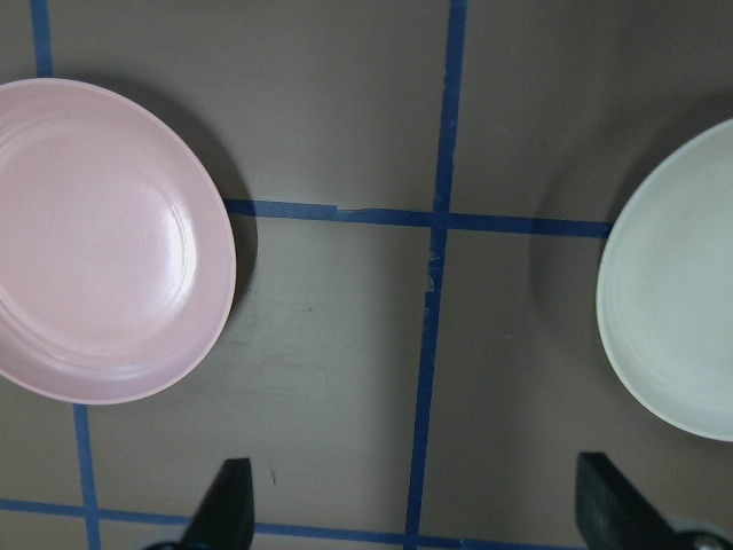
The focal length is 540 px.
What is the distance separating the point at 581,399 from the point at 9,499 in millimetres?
466

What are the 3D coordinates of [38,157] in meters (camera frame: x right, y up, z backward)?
(-0.219, 0.075, -0.346)

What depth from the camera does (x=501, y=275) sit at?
361 mm

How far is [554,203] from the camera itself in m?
0.34

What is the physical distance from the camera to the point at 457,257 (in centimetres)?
35.9

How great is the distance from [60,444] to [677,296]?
47.0 cm

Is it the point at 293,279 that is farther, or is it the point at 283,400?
the point at 283,400

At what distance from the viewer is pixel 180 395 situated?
404 millimetres

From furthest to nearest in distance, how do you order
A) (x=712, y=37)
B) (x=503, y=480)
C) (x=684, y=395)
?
(x=503, y=480) → (x=684, y=395) → (x=712, y=37)

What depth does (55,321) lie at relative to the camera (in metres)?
0.38

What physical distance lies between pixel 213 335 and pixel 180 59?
0.586 ft

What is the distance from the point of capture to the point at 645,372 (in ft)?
1.21

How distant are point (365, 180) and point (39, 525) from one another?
40.3 centimetres

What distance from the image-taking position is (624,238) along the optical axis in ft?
1.12

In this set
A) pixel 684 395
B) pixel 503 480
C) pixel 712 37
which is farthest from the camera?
pixel 503 480

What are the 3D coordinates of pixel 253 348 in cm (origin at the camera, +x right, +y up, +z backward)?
(-8.9, -5.5, -38.8)

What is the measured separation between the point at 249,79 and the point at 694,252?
30.2 centimetres

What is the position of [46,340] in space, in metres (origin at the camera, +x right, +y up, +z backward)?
(-0.238, -0.049, -0.385)

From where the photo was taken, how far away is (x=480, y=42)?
12.50 inches

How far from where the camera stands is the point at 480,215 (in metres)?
0.35

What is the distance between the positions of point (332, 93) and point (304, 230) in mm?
90

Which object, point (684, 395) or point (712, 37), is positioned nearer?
point (712, 37)

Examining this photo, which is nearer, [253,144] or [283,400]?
[253,144]
